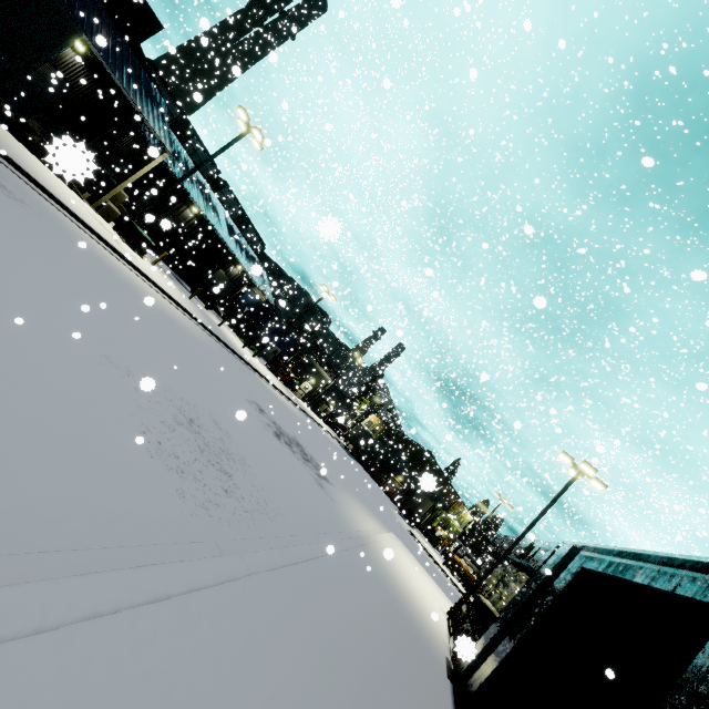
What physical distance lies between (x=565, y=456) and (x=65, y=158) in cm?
2176

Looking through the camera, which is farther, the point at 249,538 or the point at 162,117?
the point at 162,117

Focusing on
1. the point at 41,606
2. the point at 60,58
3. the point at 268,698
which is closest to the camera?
the point at 41,606

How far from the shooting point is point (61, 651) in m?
2.35

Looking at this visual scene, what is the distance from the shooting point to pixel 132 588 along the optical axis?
10.3 feet

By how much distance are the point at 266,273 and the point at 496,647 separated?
47150mm

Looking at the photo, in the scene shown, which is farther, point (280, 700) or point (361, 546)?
point (361, 546)

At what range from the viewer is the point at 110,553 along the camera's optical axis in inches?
138

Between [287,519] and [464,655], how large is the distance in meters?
7.59

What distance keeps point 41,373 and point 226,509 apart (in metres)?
3.64

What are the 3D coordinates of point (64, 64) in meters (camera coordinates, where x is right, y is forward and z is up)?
(-16.99, 20.80, 16.99)

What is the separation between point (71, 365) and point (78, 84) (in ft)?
85.6

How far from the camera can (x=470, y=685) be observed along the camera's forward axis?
8875 millimetres

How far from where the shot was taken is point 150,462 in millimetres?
5543

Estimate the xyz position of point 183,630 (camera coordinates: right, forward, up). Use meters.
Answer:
(-1.60, 3.31, -2.58)

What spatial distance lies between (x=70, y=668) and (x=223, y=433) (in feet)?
25.0

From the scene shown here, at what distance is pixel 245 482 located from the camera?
8383 millimetres

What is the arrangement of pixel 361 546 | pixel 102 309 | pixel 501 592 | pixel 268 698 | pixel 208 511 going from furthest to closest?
pixel 501 592
pixel 361 546
pixel 102 309
pixel 208 511
pixel 268 698

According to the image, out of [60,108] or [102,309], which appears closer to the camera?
[102,309]

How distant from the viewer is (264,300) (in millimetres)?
47312

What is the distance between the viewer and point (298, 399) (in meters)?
44.6

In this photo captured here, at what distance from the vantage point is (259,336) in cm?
4481

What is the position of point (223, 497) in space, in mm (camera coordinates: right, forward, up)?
(-2510, 6777, -2743)
